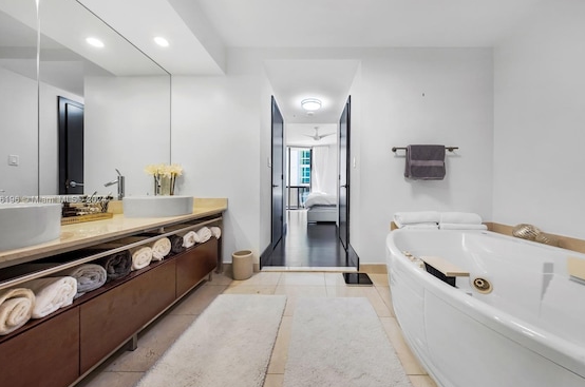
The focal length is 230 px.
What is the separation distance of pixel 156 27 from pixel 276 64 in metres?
1.10

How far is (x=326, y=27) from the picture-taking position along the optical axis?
82.7 inches

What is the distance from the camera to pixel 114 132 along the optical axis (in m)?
2.00

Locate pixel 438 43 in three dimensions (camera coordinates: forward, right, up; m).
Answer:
(2.22, 1.49, 1.50)

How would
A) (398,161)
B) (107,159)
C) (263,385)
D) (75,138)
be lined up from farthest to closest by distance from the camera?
(398,161)
(107,159)
(75,138)
(263,385)

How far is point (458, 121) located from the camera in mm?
2234

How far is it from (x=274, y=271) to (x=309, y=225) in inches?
116

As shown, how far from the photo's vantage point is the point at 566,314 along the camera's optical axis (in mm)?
1053

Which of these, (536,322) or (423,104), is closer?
(536,322)

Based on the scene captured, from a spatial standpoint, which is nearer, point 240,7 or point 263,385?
point 263,385

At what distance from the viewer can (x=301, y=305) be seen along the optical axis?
5.60ft

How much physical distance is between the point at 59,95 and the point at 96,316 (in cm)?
136

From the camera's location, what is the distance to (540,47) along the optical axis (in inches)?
66.6

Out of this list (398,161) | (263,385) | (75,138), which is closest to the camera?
(263,385)

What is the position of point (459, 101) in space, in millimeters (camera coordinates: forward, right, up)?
(2236, 1739, 939)

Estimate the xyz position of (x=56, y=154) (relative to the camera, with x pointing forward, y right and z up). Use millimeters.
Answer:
(1522, -1415, 232)

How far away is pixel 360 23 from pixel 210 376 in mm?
2726

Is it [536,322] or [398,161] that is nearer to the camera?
[536,322]

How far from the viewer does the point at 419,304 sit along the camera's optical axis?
0.95 meters

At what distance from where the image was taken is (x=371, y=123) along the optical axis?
2.31m

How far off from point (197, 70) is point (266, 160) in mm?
1123

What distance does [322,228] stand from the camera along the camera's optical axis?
4962mm

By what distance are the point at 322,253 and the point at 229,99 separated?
2157mm
